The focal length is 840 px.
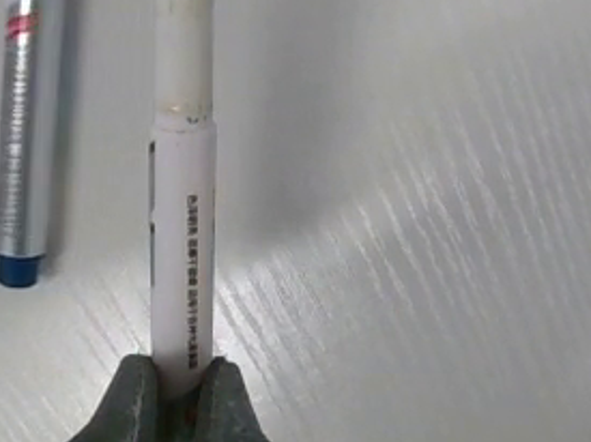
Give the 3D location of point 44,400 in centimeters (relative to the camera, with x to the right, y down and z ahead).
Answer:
(-5.7, 4.1, 18.5)

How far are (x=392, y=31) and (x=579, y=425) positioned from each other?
0.11 meters

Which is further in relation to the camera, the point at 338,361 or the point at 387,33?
the point at 338,361

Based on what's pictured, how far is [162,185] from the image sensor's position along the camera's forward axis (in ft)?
0.42

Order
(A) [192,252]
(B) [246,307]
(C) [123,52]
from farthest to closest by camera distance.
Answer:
(B) [246,307] → (C) [123,52] → (A) [192,252]

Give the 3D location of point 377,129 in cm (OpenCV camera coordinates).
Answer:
(1.6, -1.8, 17.6)

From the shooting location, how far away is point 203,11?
12.1 cm

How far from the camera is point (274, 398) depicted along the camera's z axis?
192 mm

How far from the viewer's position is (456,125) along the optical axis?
7.00 inches

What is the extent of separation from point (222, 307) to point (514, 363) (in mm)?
70

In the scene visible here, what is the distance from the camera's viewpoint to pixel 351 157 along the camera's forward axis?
6.96 inches

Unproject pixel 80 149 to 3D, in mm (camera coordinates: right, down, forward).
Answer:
(-44, -15, 169)

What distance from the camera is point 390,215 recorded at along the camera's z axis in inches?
7.16

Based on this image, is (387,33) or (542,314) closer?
(387,33)

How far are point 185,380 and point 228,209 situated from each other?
5.4 cm

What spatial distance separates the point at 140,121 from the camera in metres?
0.17

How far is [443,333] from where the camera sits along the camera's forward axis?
7.59 inches

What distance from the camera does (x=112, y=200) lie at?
0.17 meters

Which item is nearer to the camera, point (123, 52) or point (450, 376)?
point (123, 52)

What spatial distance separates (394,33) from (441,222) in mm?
41

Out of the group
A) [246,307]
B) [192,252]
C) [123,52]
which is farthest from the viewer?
[246,307]

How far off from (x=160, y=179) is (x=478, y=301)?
0.302 ft

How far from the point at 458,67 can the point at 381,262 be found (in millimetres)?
44
